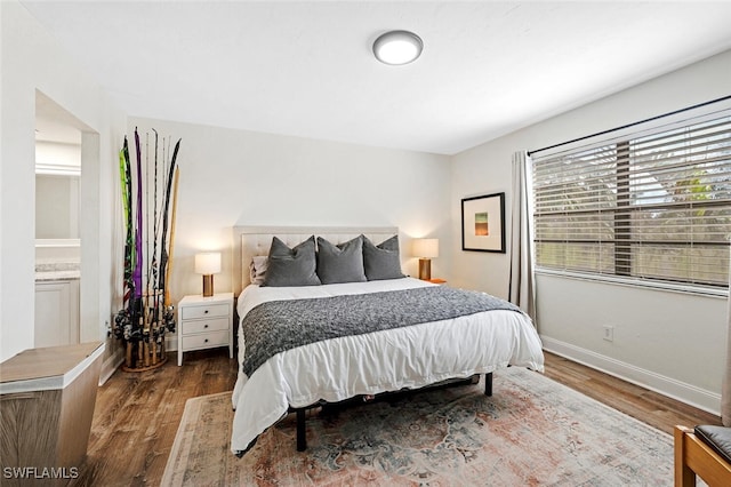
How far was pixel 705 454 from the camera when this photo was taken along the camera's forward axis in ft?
3.84

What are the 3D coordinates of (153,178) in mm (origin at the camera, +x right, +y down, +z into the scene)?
(-2184, -665, 3375)

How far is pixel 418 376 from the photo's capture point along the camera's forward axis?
195cm

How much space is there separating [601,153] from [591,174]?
19 centimetres

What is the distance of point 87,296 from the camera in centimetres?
260

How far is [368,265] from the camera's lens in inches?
144

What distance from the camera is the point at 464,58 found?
2.25 m

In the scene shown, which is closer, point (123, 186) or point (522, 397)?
point (522, 397)

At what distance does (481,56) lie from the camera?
222cm

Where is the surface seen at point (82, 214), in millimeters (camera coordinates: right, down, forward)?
(-2227, -229, 2580)

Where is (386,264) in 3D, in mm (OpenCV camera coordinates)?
(236, 236, 3662)

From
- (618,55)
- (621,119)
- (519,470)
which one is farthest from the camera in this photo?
(621,119)

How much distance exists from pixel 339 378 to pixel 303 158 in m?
2.90

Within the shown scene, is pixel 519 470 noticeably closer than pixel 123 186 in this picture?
Yes

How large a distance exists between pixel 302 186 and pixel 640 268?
340cm

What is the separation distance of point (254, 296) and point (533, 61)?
9.07ft

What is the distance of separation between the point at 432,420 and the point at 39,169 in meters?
4.29

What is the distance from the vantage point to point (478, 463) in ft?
5.60

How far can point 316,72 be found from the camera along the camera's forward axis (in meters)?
2.43

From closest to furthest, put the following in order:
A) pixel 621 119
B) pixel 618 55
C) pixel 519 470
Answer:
pixel 519 470
pixel 618 55
pixel 621 119

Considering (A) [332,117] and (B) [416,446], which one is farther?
(A) [332,117]

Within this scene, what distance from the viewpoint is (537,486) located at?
5.09ft

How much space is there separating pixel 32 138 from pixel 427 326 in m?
2.50
